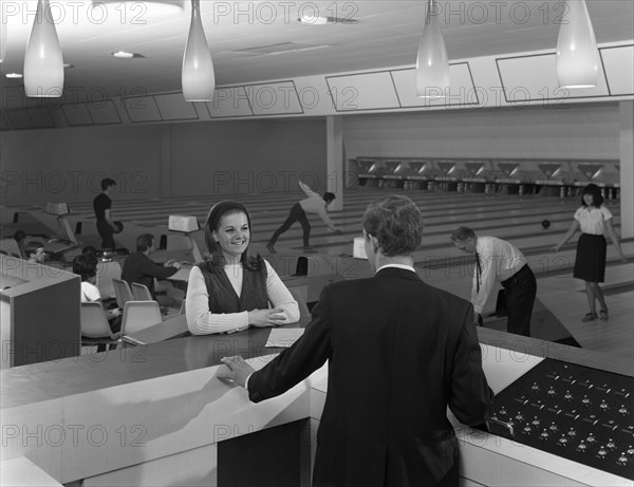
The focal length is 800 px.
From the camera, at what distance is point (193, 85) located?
351 cm

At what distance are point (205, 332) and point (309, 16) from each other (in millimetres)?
3682

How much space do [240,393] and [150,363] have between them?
0.29 metres

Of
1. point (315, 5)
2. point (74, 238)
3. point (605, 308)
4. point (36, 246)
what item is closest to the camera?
point (315, 5)

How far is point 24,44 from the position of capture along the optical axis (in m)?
7.44

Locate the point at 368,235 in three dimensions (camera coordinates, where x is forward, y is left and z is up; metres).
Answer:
(2.00, -0.13, 0.02)

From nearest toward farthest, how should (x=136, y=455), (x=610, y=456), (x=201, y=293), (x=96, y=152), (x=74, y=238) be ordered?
(x=610, y=456)
(x=136, y=455)
(x=201, y=293)
(x=74, y=238)
(x=96, y=152)

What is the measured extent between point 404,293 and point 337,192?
15.4 meters

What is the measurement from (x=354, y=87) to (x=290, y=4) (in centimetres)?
537

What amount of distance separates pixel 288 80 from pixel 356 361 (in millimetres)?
9922

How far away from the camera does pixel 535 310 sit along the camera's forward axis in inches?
295

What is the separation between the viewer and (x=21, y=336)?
418cm

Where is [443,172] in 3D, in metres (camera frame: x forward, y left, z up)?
(24.94, -3.95, 2.22)

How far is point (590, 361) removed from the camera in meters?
2.42

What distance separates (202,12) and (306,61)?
373 cm

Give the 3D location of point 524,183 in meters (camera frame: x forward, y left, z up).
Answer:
(23.38, -6.09, 1.77)

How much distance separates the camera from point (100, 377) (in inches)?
89.4

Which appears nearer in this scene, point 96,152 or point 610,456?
point 610,456

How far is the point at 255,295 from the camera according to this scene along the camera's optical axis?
9.97 ft

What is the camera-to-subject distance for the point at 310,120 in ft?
84.9

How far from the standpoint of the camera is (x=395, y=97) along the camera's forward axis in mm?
10133

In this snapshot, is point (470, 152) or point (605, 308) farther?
point (470, 152)
